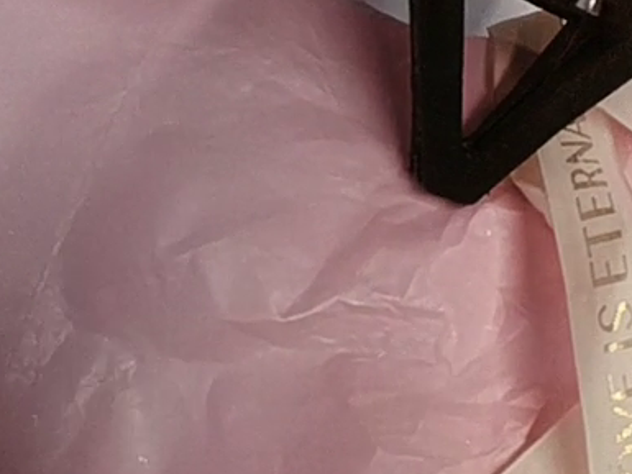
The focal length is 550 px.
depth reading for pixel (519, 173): 14.0 cm
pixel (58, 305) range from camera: 12.8 cm
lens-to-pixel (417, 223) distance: 14.1 cm
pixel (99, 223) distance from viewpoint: 13.4 cm
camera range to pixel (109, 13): 14.7 cm
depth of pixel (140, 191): 13.7 cm
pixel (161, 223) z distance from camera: 13.6 cm
